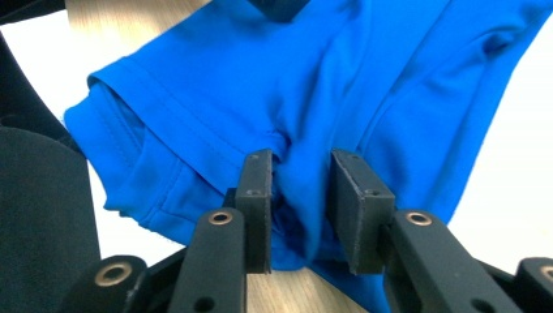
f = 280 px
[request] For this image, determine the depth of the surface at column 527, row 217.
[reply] roughly 10.9 centimetres
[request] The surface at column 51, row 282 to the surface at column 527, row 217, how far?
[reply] roughly 24.5 centimetres
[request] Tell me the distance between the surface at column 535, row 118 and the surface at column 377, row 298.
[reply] roughly 11.3 centimetres
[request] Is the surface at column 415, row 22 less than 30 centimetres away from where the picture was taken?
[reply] yes
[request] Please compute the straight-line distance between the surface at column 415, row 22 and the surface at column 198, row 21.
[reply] roughly 11.9 centimetres
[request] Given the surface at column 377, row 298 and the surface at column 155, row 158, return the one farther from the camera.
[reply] the surface at column 155, row 158
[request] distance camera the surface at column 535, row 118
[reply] roughly 12.8 centimetres
